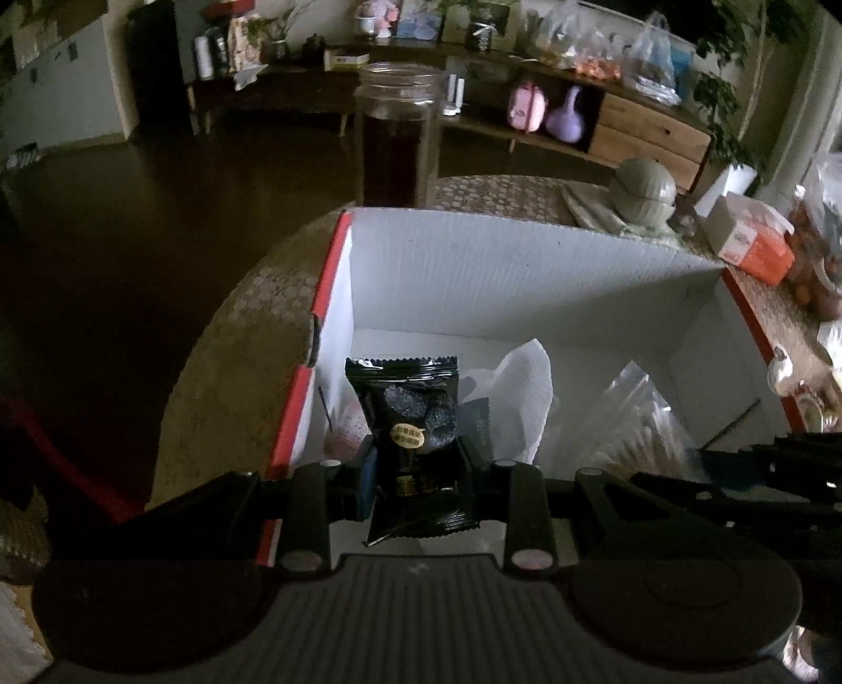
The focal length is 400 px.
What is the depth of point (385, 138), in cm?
24.8
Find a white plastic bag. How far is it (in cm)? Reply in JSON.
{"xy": [519, 388], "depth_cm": 20.8}
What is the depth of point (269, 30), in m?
1.439
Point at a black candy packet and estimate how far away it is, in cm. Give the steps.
Location: (408, 398)
Edges: (400, 359), (423, 536)
Size in the image = √((423 − 400)² + (536 − 359)²) = 178 px
True size ≈ 6.9 cm
Depth = focal length × true size ÷ size in the image = 400 × 6.9 ÷ 178 = 15.5 cm
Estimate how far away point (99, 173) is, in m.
1.621
